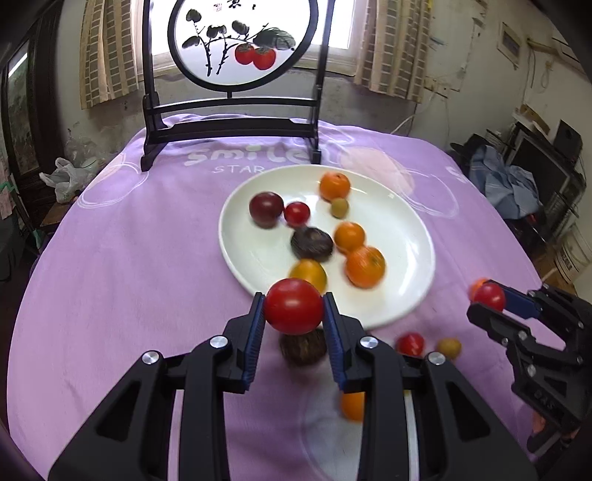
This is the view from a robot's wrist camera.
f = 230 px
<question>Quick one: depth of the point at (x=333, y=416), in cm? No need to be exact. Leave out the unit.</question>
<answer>15</answer>
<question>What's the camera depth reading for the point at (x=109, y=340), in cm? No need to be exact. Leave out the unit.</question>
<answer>16</answer>
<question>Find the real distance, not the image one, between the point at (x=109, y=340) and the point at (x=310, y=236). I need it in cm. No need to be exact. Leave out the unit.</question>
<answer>24</answer>
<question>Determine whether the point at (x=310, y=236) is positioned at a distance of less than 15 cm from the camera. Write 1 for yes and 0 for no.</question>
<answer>0</answer>
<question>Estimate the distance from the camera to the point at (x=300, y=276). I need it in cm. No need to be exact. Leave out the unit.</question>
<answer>19</answer>
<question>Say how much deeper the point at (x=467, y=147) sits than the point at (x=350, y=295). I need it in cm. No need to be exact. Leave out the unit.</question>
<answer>63</answer>
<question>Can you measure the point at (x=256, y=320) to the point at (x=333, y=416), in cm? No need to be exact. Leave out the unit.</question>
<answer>13</answer>
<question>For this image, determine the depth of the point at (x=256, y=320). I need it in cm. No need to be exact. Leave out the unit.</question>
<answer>9</answer>
